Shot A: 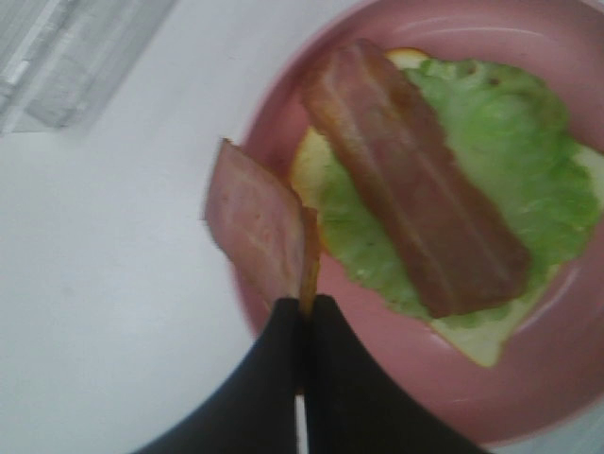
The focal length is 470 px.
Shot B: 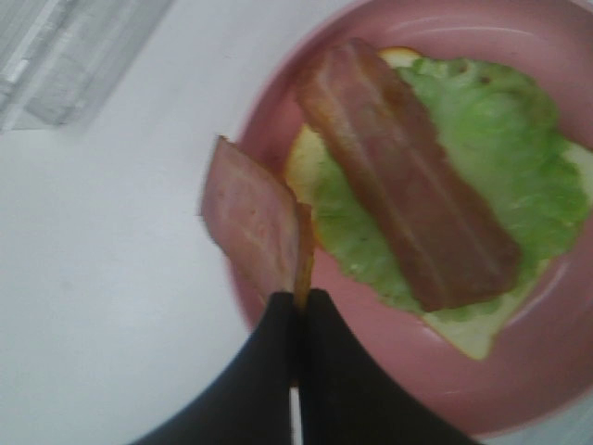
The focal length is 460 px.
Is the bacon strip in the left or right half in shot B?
Right
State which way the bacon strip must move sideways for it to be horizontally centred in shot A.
Left
